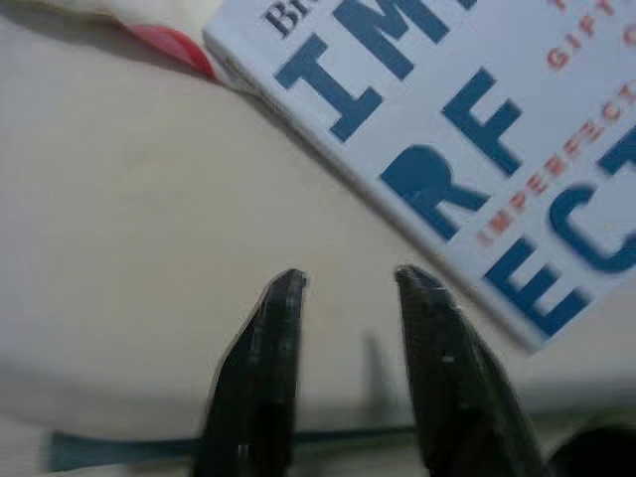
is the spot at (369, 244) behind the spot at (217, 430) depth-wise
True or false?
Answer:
True
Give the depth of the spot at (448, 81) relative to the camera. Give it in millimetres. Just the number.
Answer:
156
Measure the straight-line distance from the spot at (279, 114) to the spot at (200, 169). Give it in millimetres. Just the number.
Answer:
40
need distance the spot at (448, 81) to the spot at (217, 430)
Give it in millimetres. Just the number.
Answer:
143
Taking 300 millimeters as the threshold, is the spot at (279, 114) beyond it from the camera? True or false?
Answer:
False
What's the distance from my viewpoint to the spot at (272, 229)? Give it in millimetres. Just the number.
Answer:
156
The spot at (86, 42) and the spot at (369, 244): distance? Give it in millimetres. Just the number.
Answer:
134
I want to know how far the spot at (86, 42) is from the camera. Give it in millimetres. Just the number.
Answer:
158
